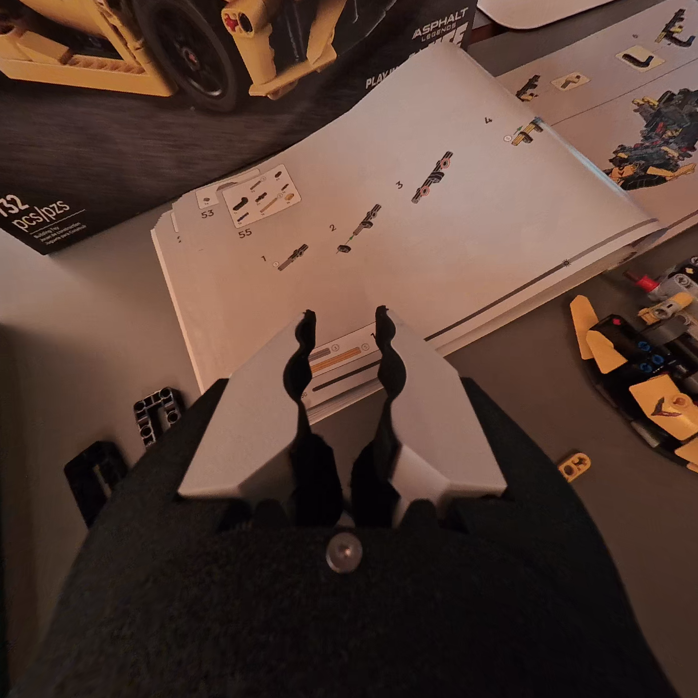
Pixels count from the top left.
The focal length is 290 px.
### Could you estimate how far the spot at pixel <327, 3> is from the camera in centimetres?
18.3 centimeters

### Could you estimate how far the spot at pixel <228, 389> is from the camera in centimetres?
9.0 centimeters

### What's the camera depth reading for the spot at pixel <62, 143> in centimetres?
17.7 centimeters

### Camera-to-spot at pixel <334, 287> range in centimetres?
19.4 centimeters

